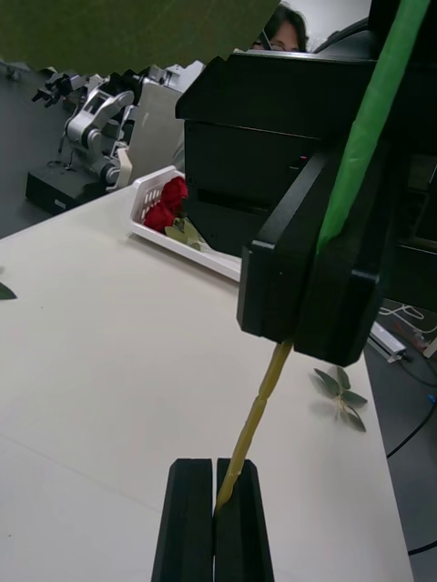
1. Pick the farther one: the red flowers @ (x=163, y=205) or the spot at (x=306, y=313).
The red flowers @ (x=163, y=205).
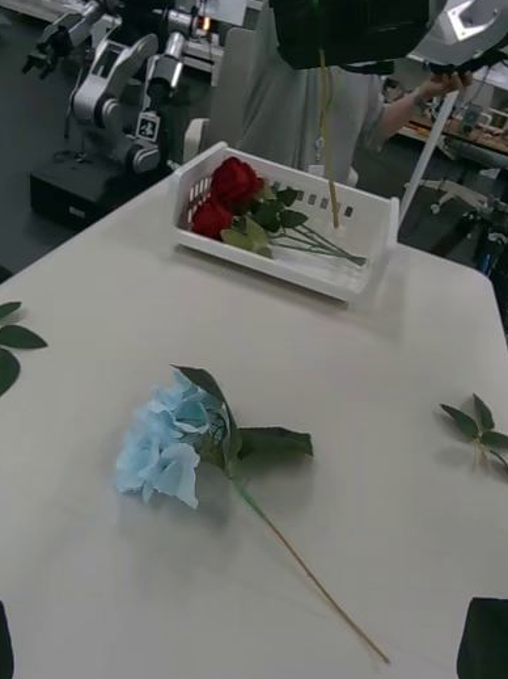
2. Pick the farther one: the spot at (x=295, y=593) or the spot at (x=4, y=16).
The spot at (x=4, y=16).
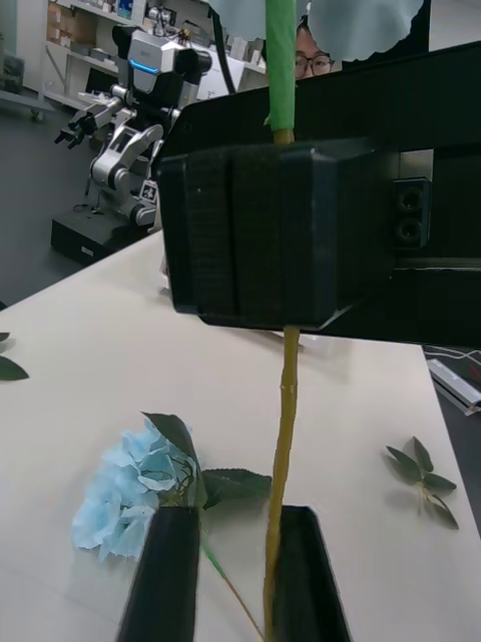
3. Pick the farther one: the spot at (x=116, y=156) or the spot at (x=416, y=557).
The spot at (x=116, y=156).
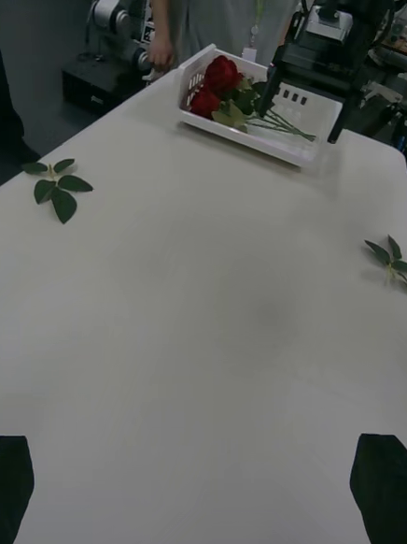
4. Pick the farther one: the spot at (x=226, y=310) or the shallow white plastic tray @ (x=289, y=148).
The shallow white plastic tray @ (x=289, y=148).
